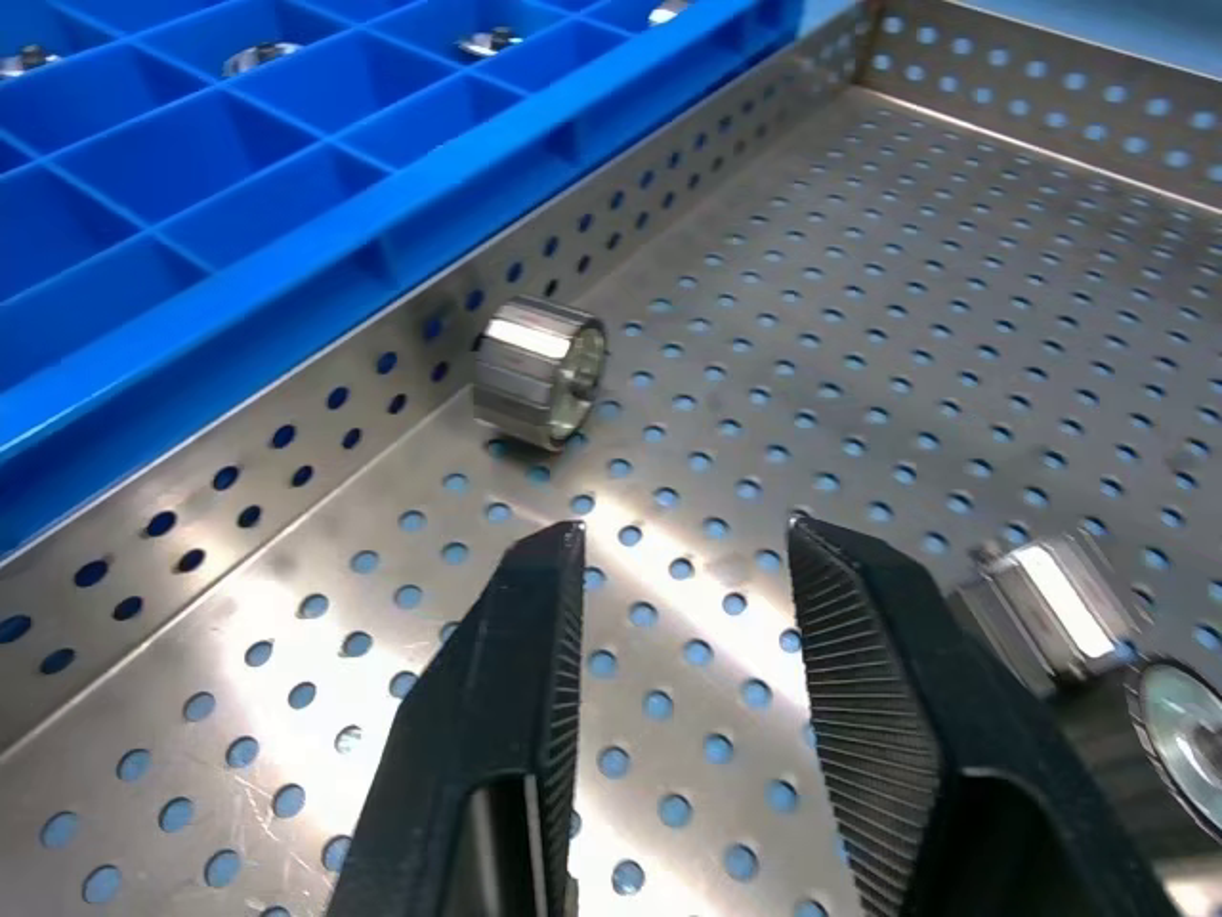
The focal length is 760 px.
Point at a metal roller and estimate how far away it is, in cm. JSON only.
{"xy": [541, 358], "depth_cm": 19.6}
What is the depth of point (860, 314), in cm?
25.6
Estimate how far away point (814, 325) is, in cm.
25.2
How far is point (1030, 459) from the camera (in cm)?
21.9
